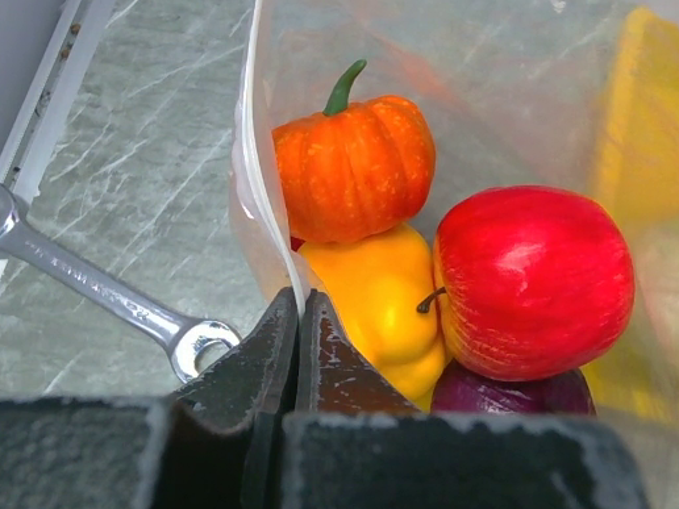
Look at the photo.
**Question:** What depth would a depth sensor at the camera report for the spot at (363, 224)?
**Answer:** 237 millimetres

**Question:** Depth estimate for the spot at (396, 242), please.
**Answer:** 246 millimetres

**Question:** Determine the distance from the spot at (363, 224) to the spot at (86, 226).
**Answer:** 220 millimetres

**Question:** Which has the larger depth value, the spot at (496, 236) or the spot at (86, 226)?
**Answer:** the spot at (86, 226)

**Question:** What's the depth to the spot at (446, 221)?
**Answer:** 225 millimetres

**Question:** Depth of the spot at (146, 146) from the viewer?
**Answer:** 383 millimetres

**Question:** Calculate the distance from the spot at (496, 236) to the spot at (446, 221).
**Answer:** 25 millimetres

**Question:** The spot at (633, 384) is less than 200 millimetres from camera, true? Return a boolean.
**Answer:** false

